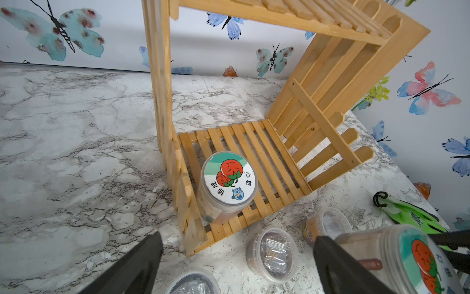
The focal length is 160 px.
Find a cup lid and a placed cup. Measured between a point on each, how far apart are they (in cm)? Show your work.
Cup lid: pixel (230, 182), depth ≈ 22.6 cm
Placed cup: pixel (271, 250), depth ≈ 24.4 cm
Difference in the image plane ≈ 11.5 cm
Depth difference = 24.4 - 22.6 = 1.8 cm
Straight-line distance = √(difference in the image plane² + depth difference²) = √(11.5² + 1.8²) = 11.6 cm
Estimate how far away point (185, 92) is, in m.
0.443
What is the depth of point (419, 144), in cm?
58.6
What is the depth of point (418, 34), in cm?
25.7
